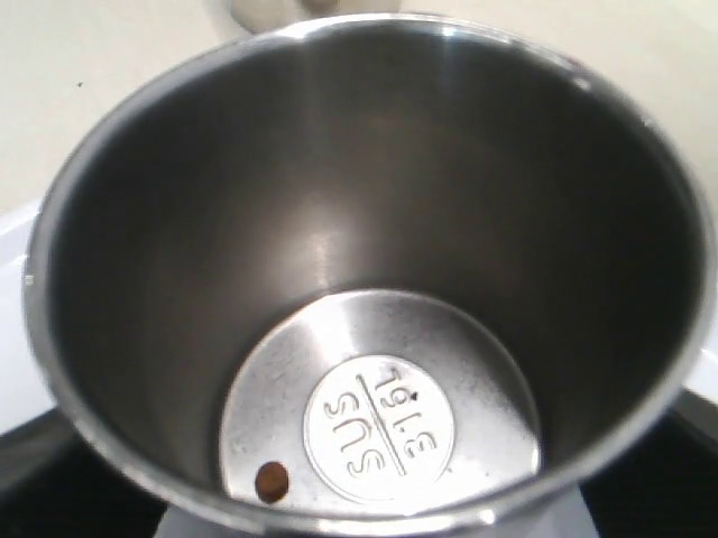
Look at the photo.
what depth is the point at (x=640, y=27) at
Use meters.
0.241 m.

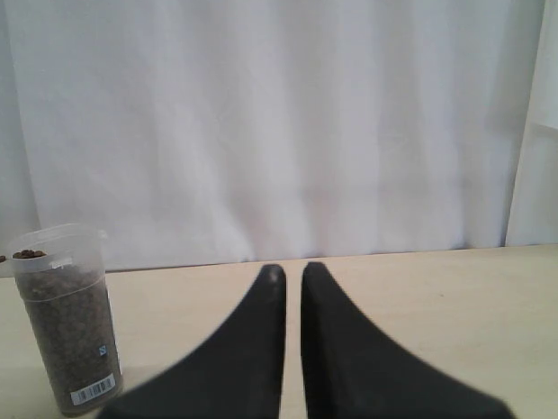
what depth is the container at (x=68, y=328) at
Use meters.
0.408 m.

